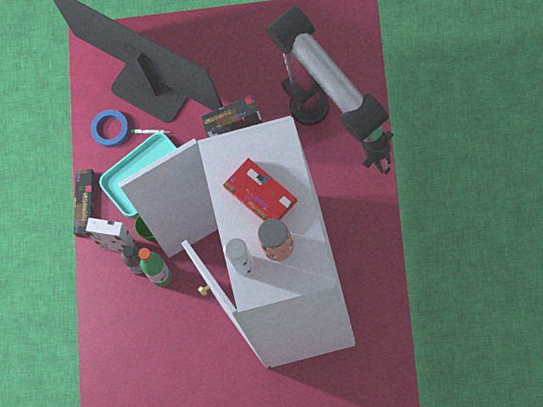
Q1. Find the difference in distance from the camera, the bottle at (154,268) versus the can at (238,256). Answer in metres.
A1. Around 0.65 m

Q2. Find the difference in distance from the camera, the monitor at (148,67) versus the surface at (255,197). Answer in metres.
A2. Around 0.65 m

Q3. Find the difference in distance from the camera, the surface at (438,120) versus the surface at (128,161). Answer in metres.
A3. Around 0.84 m

Q4. Find the difference in distance from the camera, the surface at (59,203) versus the surface at (134,82). Answer in metres.
A4. Around 0.86 m

Q5. depth from camera for the surface at (299,353)
Answer in metres.
A5. Around 4.04 m

Q6. What is the true 3D distance from the monitor at (148,67) to the bottle at (154,268)? Answer in metres.
A6. Around 0.58 m

Q7. What is the Euclidean distance between the can at (238,256) and the surface at (299,353)? Answer in metres.
A7. Around 0.69 m

